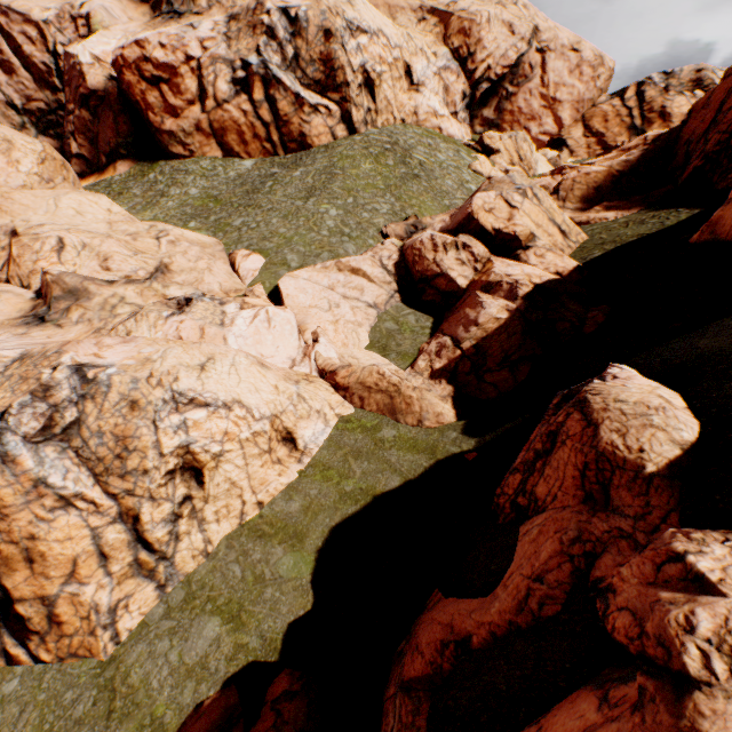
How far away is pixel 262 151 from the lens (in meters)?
43.3

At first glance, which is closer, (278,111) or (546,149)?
(278,111)

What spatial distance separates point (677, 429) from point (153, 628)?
53.9 feet

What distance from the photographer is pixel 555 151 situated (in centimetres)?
5588

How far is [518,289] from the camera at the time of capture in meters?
21.1

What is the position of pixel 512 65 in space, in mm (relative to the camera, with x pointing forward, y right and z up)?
(55000, 22086, 45117)

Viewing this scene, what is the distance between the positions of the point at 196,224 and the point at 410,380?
27222mm

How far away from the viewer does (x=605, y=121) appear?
55.5 metres

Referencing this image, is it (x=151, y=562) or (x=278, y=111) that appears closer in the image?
(x=151, y=562)

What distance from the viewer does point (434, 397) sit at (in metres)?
18.6

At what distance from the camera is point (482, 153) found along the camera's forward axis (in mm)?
50875

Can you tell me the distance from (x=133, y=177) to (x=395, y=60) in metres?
34.6

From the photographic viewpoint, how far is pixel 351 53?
41.4m

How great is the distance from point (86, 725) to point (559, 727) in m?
13.7

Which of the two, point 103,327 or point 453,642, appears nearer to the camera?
point 453,642

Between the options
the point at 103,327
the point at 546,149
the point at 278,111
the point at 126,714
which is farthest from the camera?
the point at 546,149

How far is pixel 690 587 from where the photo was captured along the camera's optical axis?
4559 mm

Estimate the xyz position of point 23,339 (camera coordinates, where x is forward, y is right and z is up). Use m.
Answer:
(17.17, -16.07, 1.26)

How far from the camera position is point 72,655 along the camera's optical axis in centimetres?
1208

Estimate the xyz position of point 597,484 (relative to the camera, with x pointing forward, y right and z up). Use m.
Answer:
(7.80, 4.94, -2.52)

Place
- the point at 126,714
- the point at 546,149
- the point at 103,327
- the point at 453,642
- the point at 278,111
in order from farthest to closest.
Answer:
the point at 546,149, the point at 278,111, the point at 103,327, the point at 126,714, the point at 453,642

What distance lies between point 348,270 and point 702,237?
2007 centimetres

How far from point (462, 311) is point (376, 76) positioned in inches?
1517
